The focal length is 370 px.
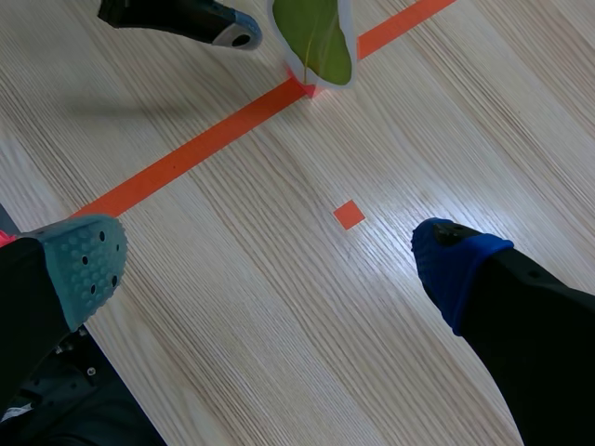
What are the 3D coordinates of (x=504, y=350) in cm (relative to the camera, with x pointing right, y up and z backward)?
(4.3, -2.8, -7.7)

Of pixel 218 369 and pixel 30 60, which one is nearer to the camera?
pixel 218 369

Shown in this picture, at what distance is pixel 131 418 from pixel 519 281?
0.503m

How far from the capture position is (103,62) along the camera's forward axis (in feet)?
0.999

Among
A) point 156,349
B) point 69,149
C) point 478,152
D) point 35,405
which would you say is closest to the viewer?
point 156,349

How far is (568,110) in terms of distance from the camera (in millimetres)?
358

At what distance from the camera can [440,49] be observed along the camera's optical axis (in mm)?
352

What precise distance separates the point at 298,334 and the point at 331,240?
0.079 m

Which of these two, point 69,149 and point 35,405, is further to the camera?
point 35,405

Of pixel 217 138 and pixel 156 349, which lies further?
pixel 217 138

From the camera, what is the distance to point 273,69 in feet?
1.064

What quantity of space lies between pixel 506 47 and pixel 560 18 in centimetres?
8.0

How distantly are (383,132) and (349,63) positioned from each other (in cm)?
8.3

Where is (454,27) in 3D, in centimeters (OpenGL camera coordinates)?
(15.1, 19.4, -36.0)

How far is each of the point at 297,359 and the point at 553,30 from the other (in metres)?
0.418

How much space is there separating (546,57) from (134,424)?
2.036 ft

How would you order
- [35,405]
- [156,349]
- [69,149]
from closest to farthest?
[156,349], [69,149], [35,405]

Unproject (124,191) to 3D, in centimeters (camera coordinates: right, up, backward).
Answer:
(-14.1, 2.3, -28.5)

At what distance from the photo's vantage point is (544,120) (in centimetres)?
35.2

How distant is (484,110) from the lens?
34.5 centimetres

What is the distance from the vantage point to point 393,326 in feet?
0.957

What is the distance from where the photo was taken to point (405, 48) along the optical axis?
0.347 m

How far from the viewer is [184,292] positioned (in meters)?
0.276
